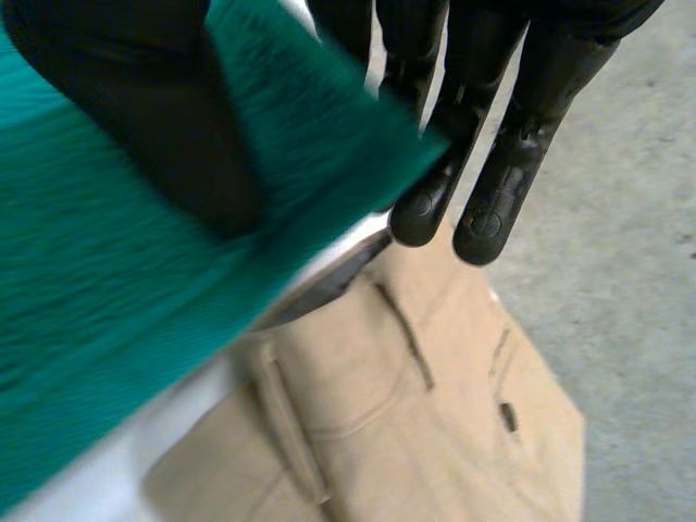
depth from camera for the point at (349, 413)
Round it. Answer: 13 centimetres
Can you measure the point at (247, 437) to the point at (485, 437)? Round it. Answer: 11 centimetres
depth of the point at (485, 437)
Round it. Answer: 19 centimetres
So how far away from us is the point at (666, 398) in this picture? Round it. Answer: 53 centimetres
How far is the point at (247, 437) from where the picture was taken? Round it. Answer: 15 centimetres
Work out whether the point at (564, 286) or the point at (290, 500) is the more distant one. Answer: The point at (564, 286)
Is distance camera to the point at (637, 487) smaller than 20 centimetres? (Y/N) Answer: N
